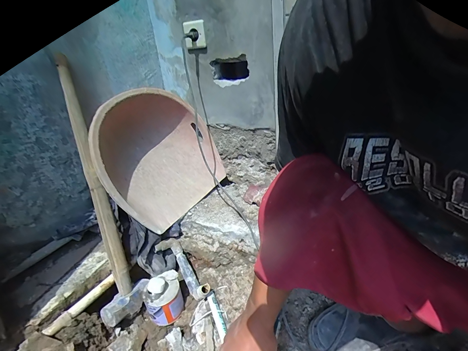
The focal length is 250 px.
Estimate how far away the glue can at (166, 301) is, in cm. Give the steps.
Endpoints: (158, 275), (169, 325)
Actual size ≈ 14.3 cm
Apparent size = √((169 − 158)² + (325 − 275)²) = 51 px
Distance = focal length × actual size ÷ apparent size = 250 × 14.3 ÷ 51 = 70.1 cm
